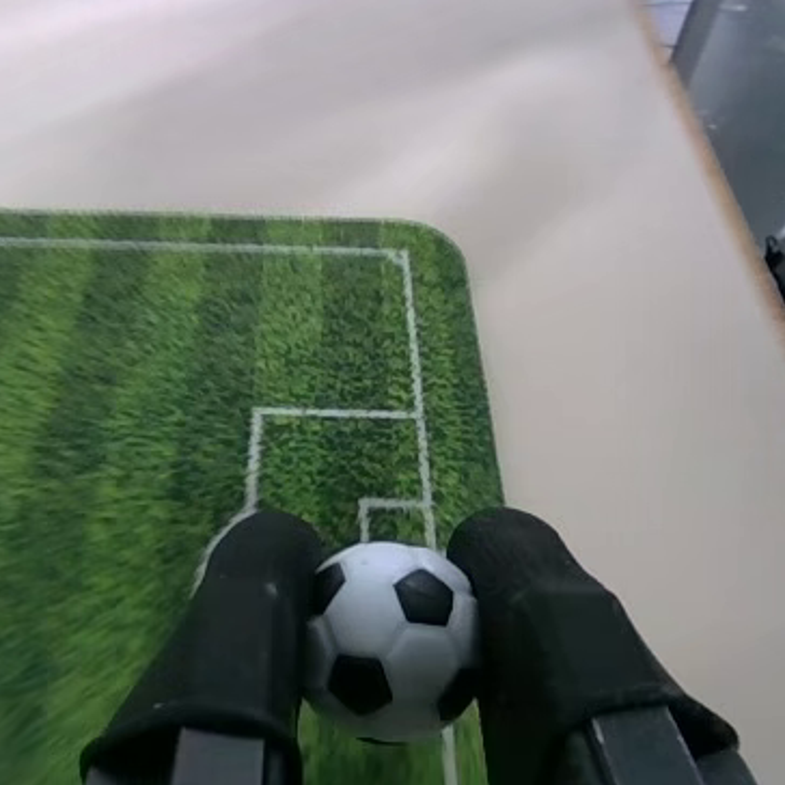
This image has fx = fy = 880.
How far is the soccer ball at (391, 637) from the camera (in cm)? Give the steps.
Actual size ≈ 2.0 cm
Endpoints: (388, 743), (395, 544)
Size in pixels = √((395 − 388)² + (743 − 544)²) = 199 px
Distance from the camera = focal length × actual size / size in pixels = 880 × 2.0 / 199 = 8.8 cm
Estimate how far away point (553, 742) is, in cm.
6.6
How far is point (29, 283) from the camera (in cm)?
18.7
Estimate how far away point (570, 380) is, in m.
0.171
